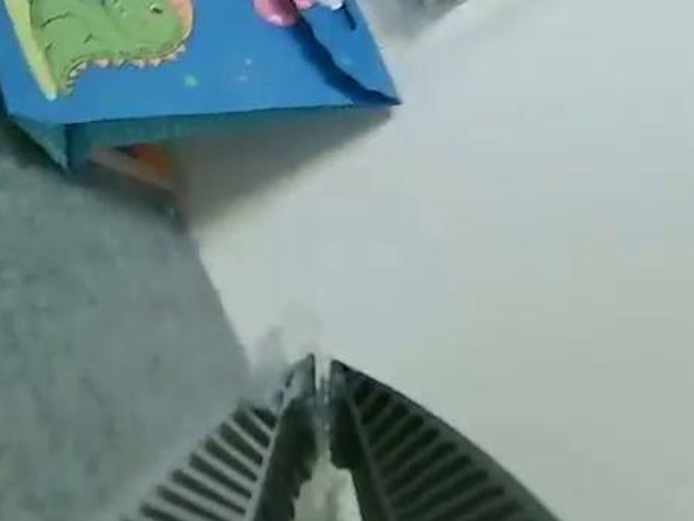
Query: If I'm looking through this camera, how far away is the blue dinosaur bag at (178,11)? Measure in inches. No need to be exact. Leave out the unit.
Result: 17
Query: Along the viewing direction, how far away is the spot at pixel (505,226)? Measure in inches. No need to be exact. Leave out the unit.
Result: 18
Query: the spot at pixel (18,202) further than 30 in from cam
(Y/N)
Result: N
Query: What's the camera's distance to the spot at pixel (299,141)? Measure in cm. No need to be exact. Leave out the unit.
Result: 50
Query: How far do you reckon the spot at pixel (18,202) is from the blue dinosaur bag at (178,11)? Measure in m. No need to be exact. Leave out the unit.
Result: 0.15
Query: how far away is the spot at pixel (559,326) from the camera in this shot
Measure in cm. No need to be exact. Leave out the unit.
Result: 46
